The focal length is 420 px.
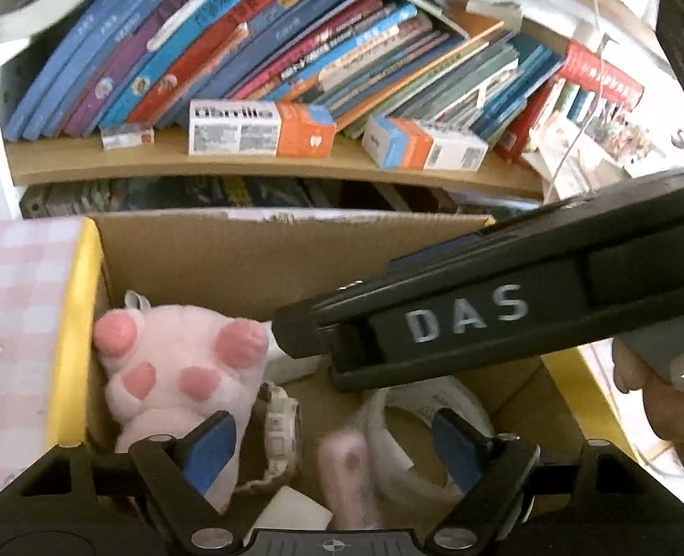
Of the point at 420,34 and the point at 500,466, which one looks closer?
the point at 500,466

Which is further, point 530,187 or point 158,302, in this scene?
point 530,187

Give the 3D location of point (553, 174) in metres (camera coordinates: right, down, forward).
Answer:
(0.246, -0.125, 0.429)

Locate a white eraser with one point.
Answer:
(293, 511)

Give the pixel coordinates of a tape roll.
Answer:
(423, 423)

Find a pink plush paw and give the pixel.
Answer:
(179, 373)

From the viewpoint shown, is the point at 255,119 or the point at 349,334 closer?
the point at 349,334

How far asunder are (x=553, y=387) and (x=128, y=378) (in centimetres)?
20.9

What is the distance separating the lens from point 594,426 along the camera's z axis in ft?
0.552

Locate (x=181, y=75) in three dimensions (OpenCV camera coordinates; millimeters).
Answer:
(-159, -207, 360)

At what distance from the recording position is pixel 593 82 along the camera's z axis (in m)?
0.500

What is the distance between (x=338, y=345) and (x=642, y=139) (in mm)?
689

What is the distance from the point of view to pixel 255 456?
7.94 inches

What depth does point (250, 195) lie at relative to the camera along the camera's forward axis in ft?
1.674

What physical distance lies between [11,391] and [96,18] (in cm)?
33.5

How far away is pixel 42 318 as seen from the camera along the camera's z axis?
0.819 feet

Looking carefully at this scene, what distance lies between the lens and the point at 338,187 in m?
0.600

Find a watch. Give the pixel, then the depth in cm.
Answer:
(282, 434), 19.3 cm

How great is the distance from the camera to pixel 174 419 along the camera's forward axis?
150mm

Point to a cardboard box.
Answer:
[246,262]

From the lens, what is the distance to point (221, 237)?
205 millimetres

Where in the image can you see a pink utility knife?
(351, 467)

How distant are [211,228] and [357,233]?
0.079m
